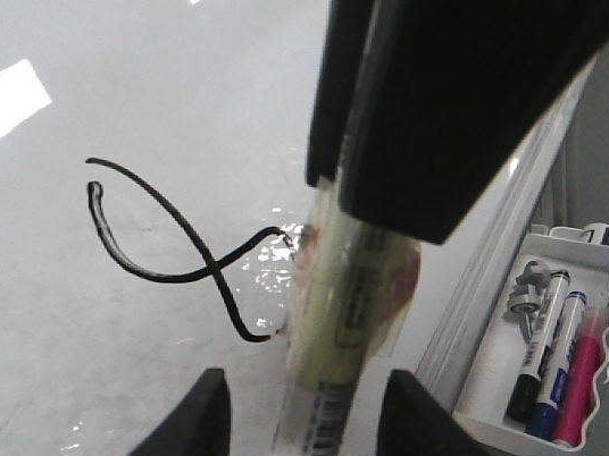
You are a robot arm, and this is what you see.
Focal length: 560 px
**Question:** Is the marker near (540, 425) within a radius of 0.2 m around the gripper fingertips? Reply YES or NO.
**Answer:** NO

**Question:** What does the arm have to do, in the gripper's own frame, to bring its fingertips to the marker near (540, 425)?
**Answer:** right 0.162 m, down 0.173 m and forward 0.216 m

